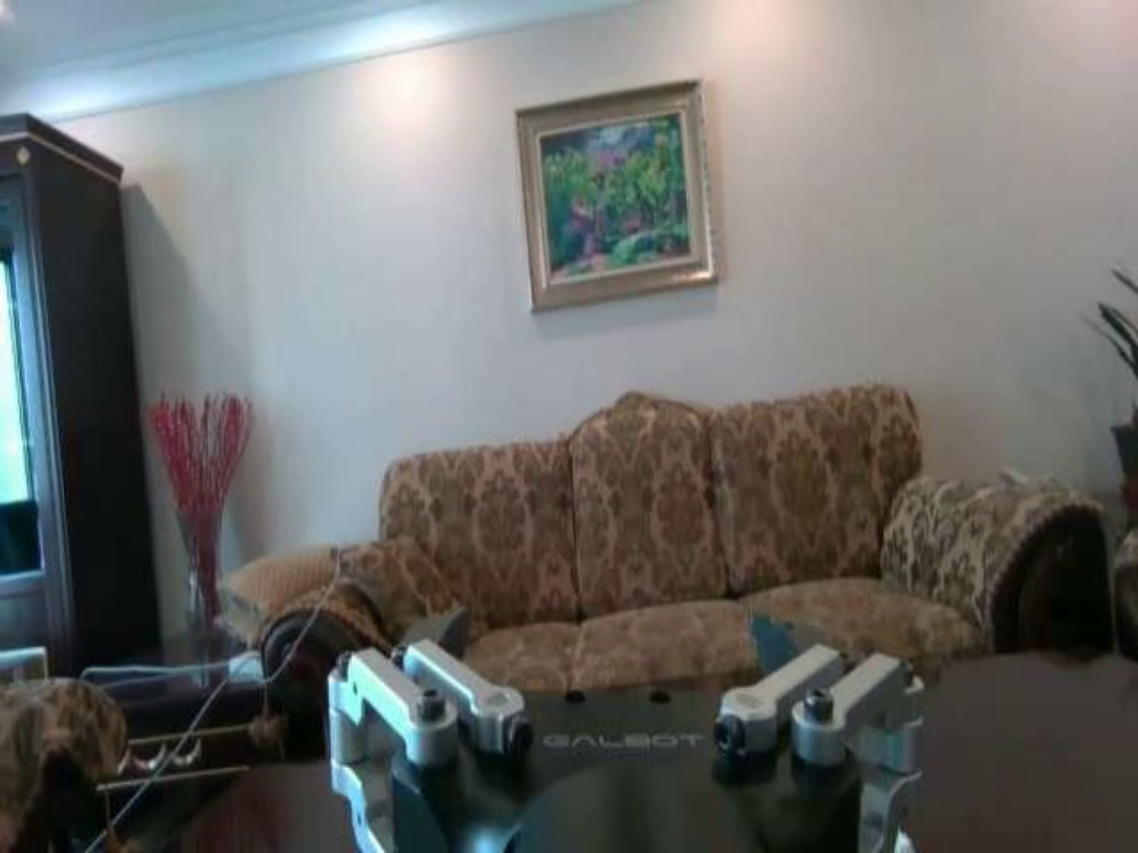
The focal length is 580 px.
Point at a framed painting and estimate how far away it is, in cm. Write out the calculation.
Pixel: (614, 164)
Endpoints: (525, 203), (708, 188)
Size in pixels = sqrt((708 - 525)^2 + (203 - 188)^2) = 184 px
Physical size: about 78.1 cm
Distance from the camera = focal length * physical size / size in pixels = 580 * 78.1 / 184 = 246.2 cm
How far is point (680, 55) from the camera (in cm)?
248.3
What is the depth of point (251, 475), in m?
2.572
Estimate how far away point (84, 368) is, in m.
2.320
